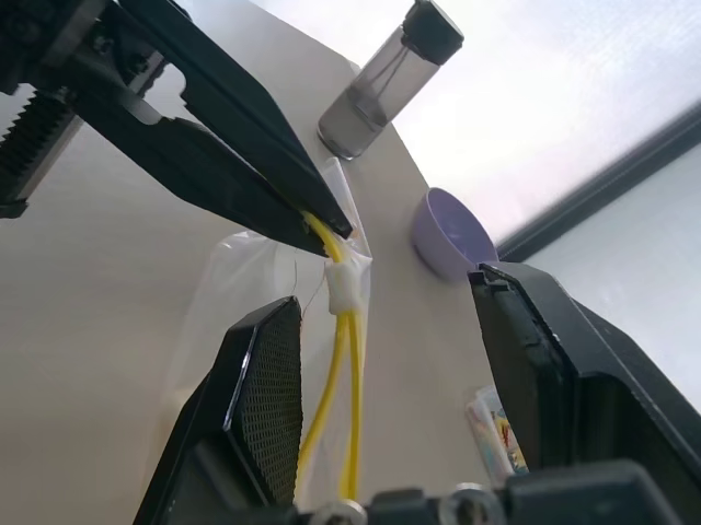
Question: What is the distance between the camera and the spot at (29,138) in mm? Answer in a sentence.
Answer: Measured from the camera, the spot at (29,138) is 117 millimeters away.

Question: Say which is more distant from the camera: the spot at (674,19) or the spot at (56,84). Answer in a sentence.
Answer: In this photo, of the spot at (674,19) and the spot at (56,84), the more distant one is the spot at (674,19).

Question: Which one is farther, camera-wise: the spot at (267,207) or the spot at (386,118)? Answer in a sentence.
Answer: Of the two, the spot at (267,207) and the spot at (386,118), the farther is the spot at (386,118).

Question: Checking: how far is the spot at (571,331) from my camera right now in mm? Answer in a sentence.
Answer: From the viewpoint of this photo, the spot at (571,331) is 64 millimeters away.

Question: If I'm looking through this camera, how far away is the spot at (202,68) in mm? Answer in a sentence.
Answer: The spot at (202,68) appears at a camera distance of 100 millimeters.

